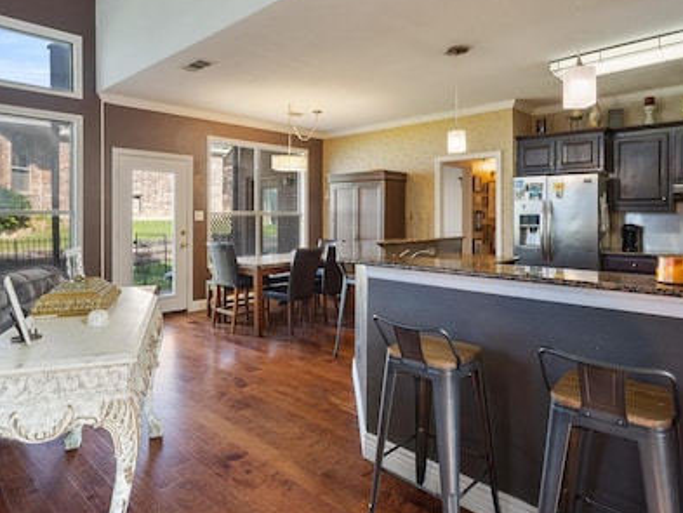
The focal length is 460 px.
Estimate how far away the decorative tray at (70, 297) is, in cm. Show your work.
Edge pixels: (36, 299), (119, 295)
Actual size ≈ 34.7 cm
Size in pixels = √((119 − 36)² + (299 − 295)²) = 83 px
Distance = focal length × actual size ÷ size in pixels = 460 × 34.7 ÷ 83 = 192.3 cm
